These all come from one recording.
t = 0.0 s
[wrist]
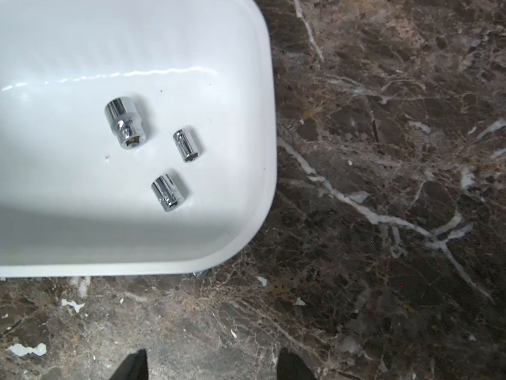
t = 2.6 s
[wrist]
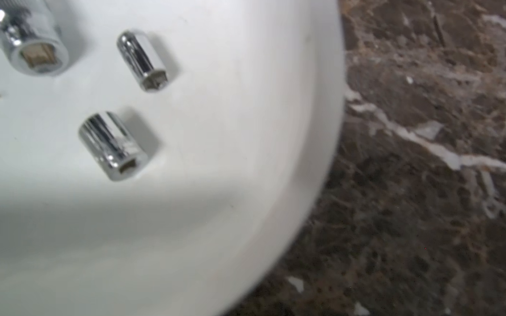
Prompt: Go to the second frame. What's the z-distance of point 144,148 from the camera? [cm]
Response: Depth: 10.5 centimeters.

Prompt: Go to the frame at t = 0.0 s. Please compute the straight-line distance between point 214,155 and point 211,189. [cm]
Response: That's roughly 2.4 centimeters.

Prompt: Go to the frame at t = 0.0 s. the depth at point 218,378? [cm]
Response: The camera is 17.8 centimeters from point 218,378.

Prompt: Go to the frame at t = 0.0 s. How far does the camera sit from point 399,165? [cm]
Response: Roughly 22.1 centimeters from the viewpoint.

